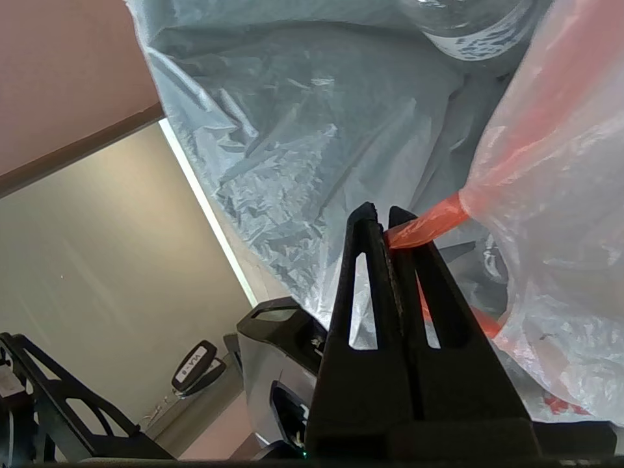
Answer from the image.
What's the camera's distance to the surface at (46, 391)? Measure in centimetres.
About 45.5 centimetres from the camera.
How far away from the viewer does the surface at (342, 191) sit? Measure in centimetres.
I'd say 25.0 centimetres.
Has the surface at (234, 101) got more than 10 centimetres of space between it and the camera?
yep
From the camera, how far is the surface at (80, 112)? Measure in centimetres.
Its depth is about 61.6 centimetres.
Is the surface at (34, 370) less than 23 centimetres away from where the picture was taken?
nope
